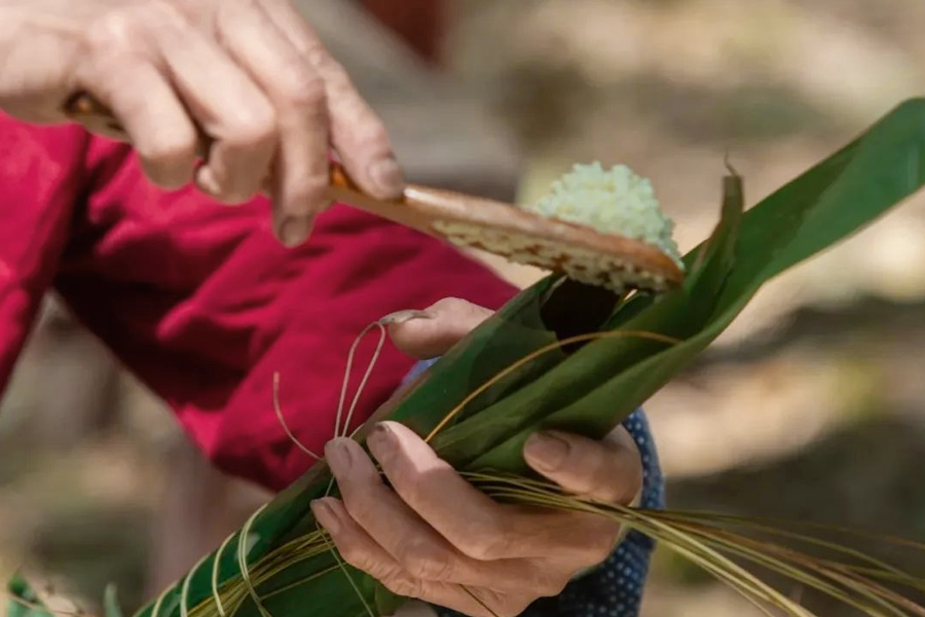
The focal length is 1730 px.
Measured along its longest side, the wooden spoon handle at x=337, y=177 is about 14.3 cm.
Physically, the wooden spoon is about 23.0 cm in length.
Along the camera's viewing axis, the green bamboo leaf at x=608, y=352 is 66.5 cm out.
